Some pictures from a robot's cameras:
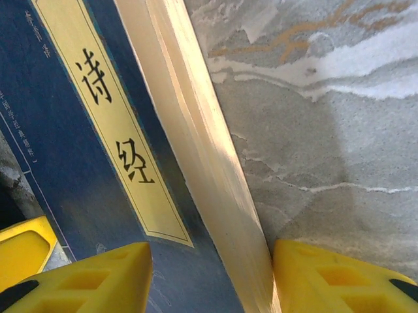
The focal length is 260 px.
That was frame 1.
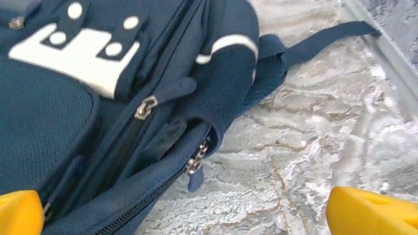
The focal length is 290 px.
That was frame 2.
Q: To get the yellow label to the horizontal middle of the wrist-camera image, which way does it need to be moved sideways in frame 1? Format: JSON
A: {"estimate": "right"}
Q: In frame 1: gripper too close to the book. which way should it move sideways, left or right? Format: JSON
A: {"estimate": "right"}
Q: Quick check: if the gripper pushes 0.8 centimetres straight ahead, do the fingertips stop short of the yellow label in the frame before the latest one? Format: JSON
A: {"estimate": true}
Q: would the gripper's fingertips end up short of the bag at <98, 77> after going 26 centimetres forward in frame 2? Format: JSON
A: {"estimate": false}
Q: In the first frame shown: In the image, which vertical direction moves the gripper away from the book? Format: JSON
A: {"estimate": "down"}
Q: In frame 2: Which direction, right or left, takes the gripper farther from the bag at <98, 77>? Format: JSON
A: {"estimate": "right"}
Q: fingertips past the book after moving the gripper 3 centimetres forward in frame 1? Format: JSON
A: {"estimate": true}
